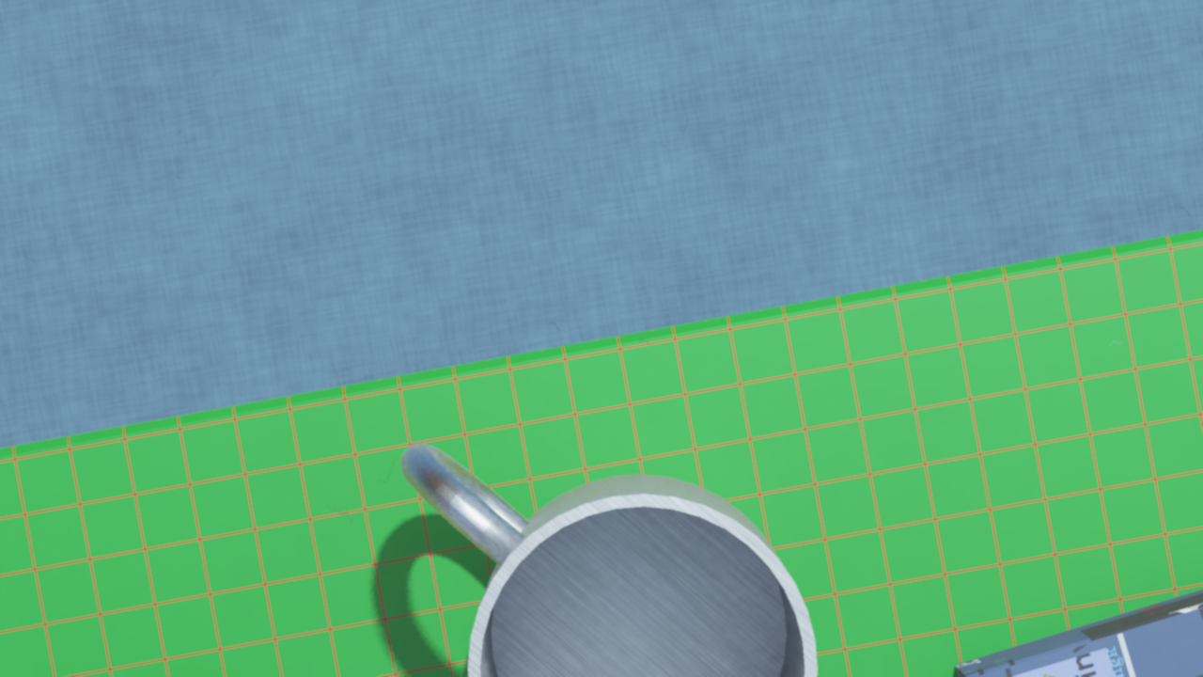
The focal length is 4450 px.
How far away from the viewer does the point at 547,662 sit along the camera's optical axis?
120.0 centimetres

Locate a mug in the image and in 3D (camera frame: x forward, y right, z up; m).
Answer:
(621, 580), at (1.200, 0.005, -0.065)

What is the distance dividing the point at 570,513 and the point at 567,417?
115 millimetres

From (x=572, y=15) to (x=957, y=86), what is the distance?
18.6 centimetres

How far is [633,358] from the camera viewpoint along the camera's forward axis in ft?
3.946

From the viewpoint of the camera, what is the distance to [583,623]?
1.200 m

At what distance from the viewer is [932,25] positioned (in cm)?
212.1

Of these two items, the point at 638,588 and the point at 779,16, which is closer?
the point at 638,588

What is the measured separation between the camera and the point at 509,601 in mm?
1200

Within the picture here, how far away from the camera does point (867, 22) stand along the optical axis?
212.1 cm

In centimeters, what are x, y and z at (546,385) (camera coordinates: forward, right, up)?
(120.3, -1.5, -1.3)

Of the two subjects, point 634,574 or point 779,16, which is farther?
point 779,16

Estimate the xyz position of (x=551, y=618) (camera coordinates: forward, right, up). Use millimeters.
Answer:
(1200, -14, -75)

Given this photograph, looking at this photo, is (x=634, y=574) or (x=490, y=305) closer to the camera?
(x=634, y=574)

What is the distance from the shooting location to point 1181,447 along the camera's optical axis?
47.37 inches

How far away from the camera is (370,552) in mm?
1204

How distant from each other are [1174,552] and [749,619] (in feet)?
0.382

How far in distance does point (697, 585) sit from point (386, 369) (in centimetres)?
93.3
